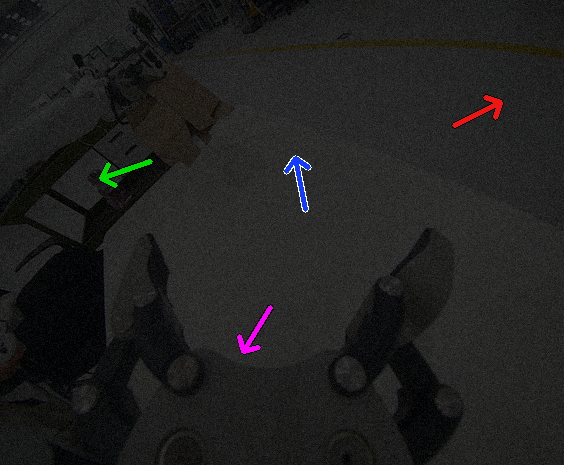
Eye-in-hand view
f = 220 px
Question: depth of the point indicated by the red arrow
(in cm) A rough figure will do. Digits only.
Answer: 96

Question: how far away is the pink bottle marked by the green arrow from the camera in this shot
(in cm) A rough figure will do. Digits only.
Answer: 90

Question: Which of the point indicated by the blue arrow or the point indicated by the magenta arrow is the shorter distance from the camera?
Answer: point indicated by the magenta arrow

